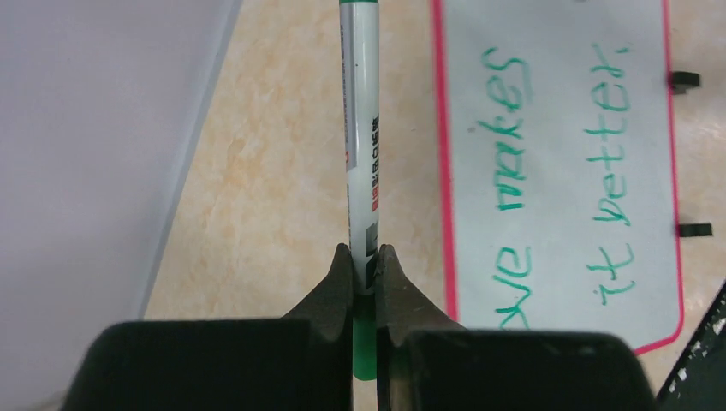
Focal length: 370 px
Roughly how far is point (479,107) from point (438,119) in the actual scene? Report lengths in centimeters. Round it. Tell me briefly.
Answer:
Going straight from point (479,107) to point (438,119) covers 3 centimeters.
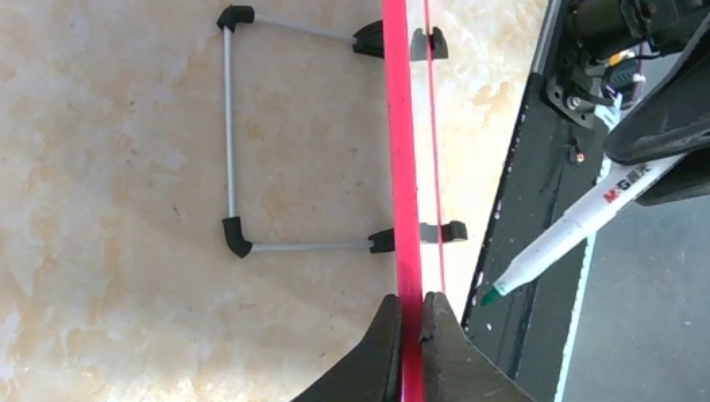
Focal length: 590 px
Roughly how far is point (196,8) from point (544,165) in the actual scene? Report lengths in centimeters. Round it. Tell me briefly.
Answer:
Going straight from point (196,8) to point (544,165) covers 32 centimeters.
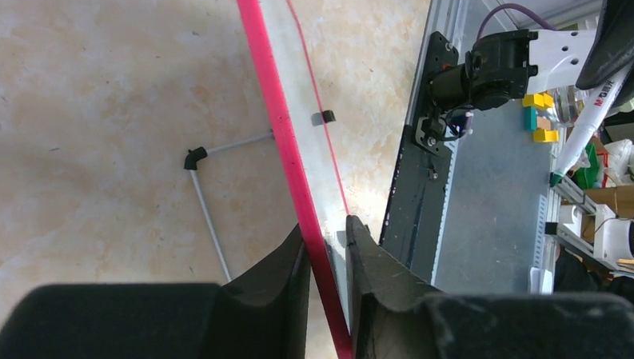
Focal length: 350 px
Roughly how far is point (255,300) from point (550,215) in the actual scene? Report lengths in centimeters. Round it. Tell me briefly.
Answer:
Going straight from point (255,300) to point (550,215) covers 92 centimeters.
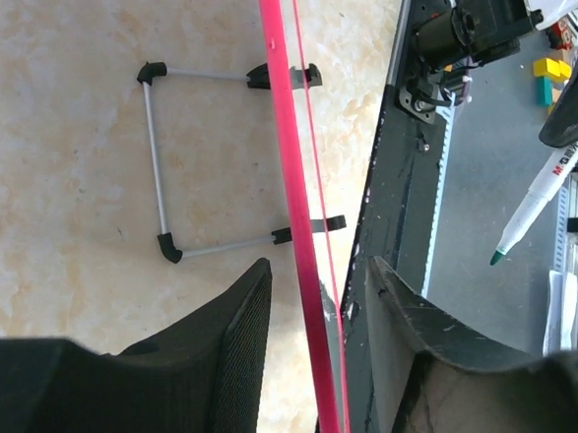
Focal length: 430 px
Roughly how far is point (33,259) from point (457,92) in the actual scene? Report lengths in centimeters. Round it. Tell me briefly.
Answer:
Going straight from point (33,259) to point (457,92) covers 54 centimeters.
